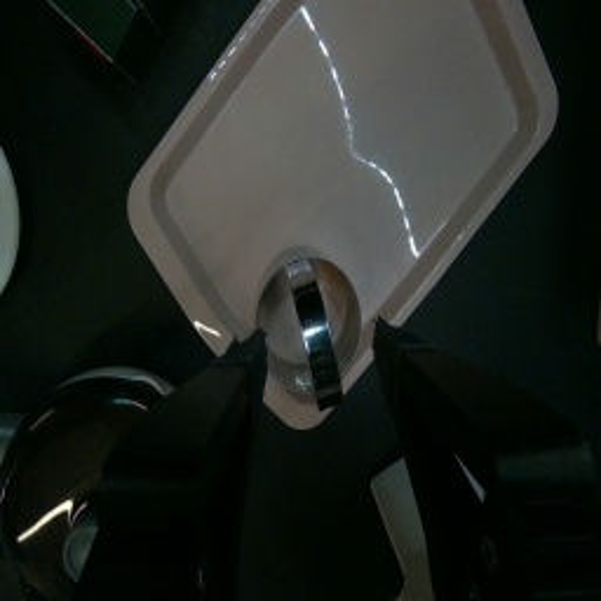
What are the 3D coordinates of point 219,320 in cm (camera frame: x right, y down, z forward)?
(-4.5, 0.9, 20.3)

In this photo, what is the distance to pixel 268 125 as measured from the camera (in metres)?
0.198

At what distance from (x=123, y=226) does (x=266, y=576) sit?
191 mm

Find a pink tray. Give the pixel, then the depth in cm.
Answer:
[400,142], 20.8 cm

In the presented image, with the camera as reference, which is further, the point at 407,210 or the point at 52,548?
the point at 407,210

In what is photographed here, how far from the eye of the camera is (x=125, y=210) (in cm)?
20.2

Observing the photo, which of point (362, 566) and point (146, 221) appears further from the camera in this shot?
point (362, 566)

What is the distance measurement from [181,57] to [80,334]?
12.9 centimetres

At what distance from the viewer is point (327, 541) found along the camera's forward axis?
24.8 cm

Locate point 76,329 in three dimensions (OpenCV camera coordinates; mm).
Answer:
(-129, 13, 209)

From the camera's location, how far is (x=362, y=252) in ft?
0.701

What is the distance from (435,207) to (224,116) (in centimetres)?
12.5

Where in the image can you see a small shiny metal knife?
[306, 318]

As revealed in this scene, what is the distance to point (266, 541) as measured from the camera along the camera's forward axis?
0.797 feet

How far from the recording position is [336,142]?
204mm

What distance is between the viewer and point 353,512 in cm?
24.8

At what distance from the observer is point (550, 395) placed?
9.91 inches

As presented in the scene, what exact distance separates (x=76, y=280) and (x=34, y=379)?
51 millimetres

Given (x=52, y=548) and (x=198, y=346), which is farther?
(x=198, y=346)
